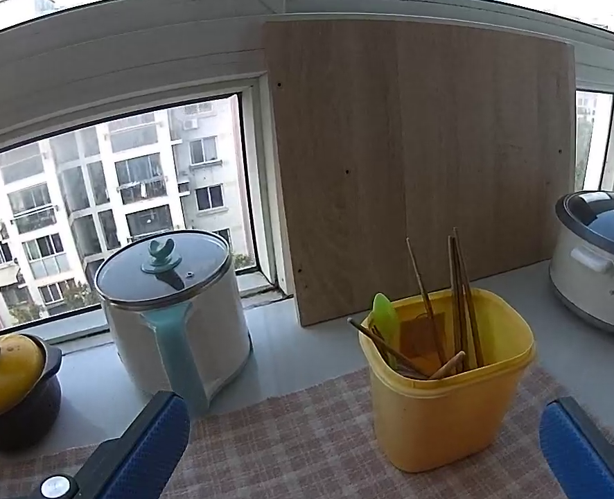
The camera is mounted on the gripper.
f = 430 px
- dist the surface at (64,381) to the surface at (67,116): 35.4 centimeters.
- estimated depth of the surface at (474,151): 59.8 centimeters.
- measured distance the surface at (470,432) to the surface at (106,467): 34.2 centimeters.
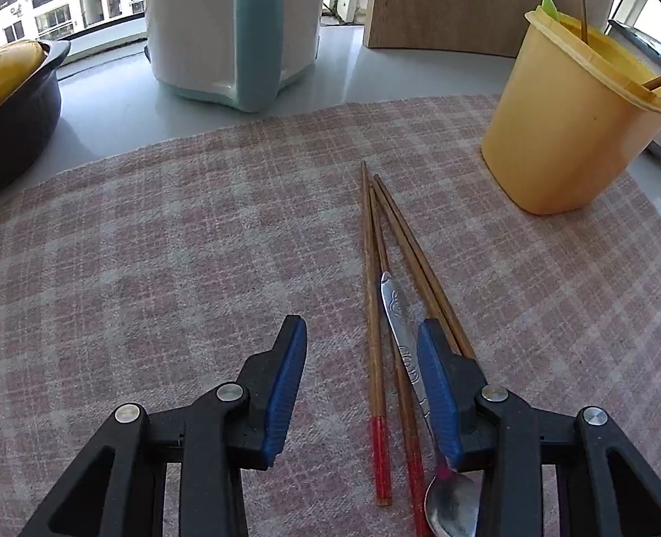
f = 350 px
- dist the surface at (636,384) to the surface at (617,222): 16.9 centimeters.
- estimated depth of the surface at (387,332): 18.8 centimeters.
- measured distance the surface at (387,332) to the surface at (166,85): 27.5 centimeters.
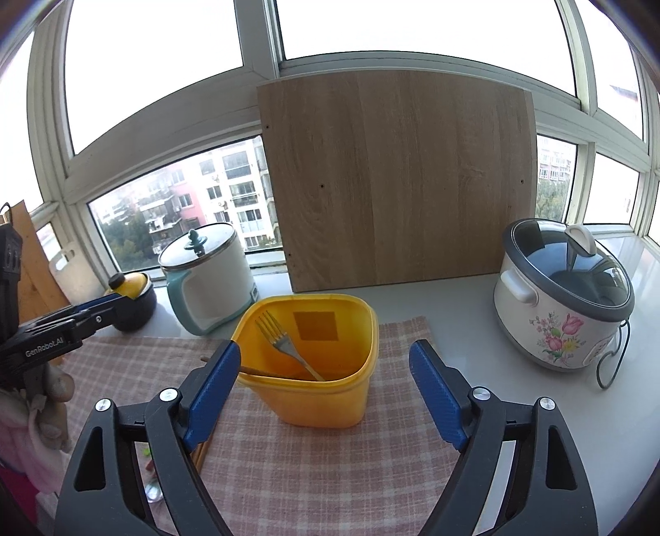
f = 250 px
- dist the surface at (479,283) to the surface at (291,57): 60.3 centimeters.
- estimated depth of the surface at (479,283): 45.5 centimeters.
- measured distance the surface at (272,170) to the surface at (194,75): 29.9 centimeters.
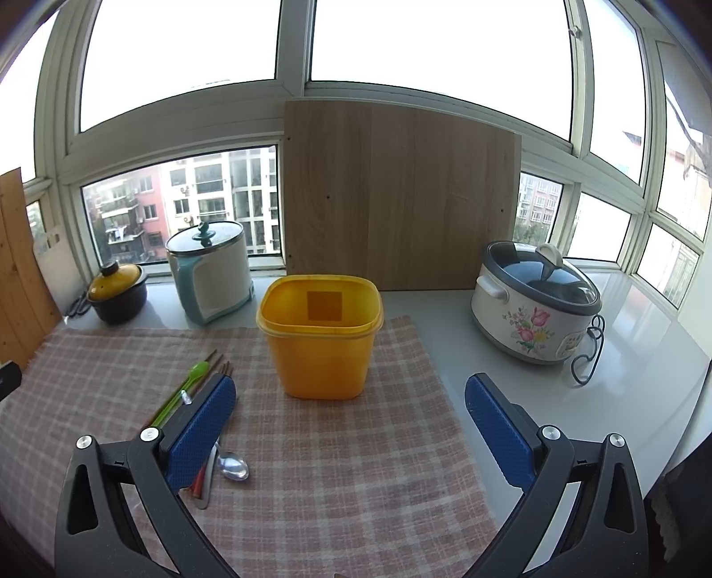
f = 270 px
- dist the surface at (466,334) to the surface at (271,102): 60.6 centimeters.
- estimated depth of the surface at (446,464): 27.5 centimeters.
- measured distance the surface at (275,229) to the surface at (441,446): 59.5 centimeters.
